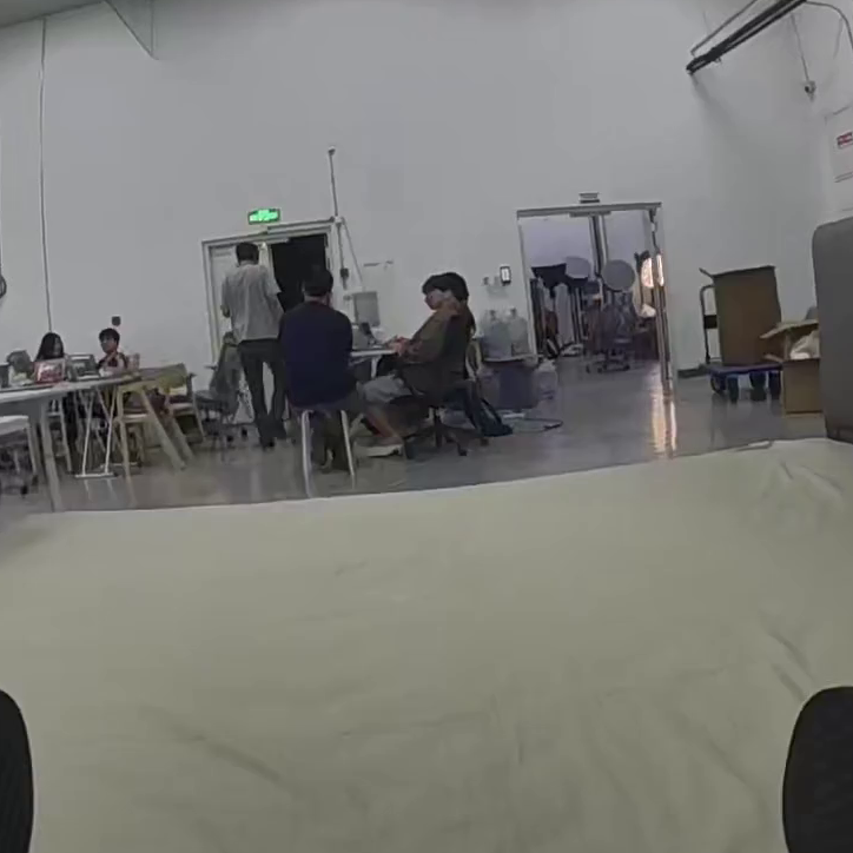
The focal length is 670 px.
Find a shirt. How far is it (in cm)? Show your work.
Pixel: (317, 334)
Opposite edges: (314, 300), (318, 405)
Size in pixels = sqrt((318 - 314)^2 + (405 - 300)^2) = 105 px
True size ≈ 66.1 cm
Depth = focal length * true size / size in pixels = 670 * 66.1 / 105 = 421.8 cm
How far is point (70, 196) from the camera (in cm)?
692.8
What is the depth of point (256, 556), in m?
1.066
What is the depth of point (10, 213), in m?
6.898
